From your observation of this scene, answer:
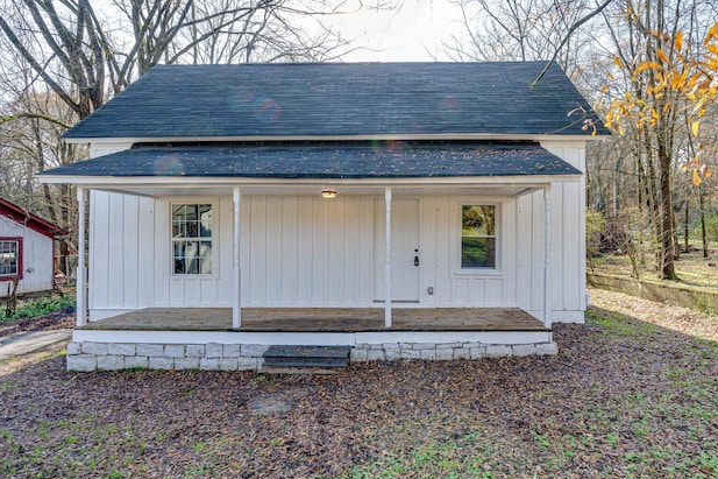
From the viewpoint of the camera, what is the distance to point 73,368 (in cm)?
587

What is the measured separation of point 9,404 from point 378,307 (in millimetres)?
5302

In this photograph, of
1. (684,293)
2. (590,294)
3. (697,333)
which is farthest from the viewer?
(590,294)

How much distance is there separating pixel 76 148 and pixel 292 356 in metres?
15.3

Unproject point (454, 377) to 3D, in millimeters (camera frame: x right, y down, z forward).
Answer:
(1266, 1819, 5280)

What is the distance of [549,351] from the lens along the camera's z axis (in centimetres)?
588

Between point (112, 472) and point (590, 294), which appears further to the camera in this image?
point (590, 294)

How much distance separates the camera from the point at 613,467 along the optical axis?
333cm

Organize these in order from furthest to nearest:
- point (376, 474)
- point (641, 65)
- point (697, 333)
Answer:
point (697, 333) → point (376, 474) → point (641, 65)

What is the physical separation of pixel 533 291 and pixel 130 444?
6.48 m

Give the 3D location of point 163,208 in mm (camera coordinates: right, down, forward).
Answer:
(-3661, -591, 7433)

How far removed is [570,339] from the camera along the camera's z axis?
6.51 meters

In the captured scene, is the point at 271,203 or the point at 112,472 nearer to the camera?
the point at 112,472

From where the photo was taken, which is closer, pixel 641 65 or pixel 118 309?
pixel 641 65

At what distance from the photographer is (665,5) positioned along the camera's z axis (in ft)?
34.2

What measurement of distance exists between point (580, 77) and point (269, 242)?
43.3ft

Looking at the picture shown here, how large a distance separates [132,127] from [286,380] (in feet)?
18.4

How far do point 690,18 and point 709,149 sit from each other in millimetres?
3435

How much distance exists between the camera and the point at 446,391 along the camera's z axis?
4.89 metres

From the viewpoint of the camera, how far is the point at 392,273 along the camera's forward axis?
7469 millimetres

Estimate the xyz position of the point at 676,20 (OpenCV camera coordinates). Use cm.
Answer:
(838, -577, 1046)

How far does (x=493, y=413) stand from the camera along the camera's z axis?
431 cm

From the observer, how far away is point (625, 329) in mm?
7234
